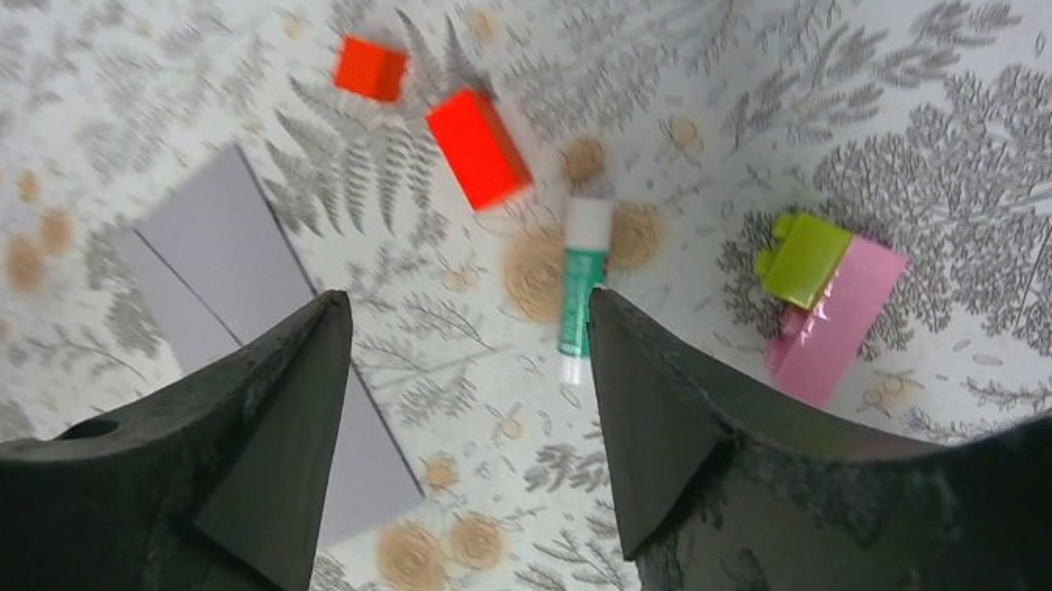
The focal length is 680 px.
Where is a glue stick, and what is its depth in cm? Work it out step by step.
Pixel: (590, 208)
Edges: (573, 384), (591, 197)
Apparent size = √((591 - 573)² + (384 - 197)²) = 188 px
Real size ≈ 8.3 cm
Distance from the camera = focal length × real size / apparent size = 680 × 8.3 / 188 = 30.0 cm
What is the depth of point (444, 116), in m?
0.30
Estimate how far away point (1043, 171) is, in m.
0.24
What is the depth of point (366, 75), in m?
0.32
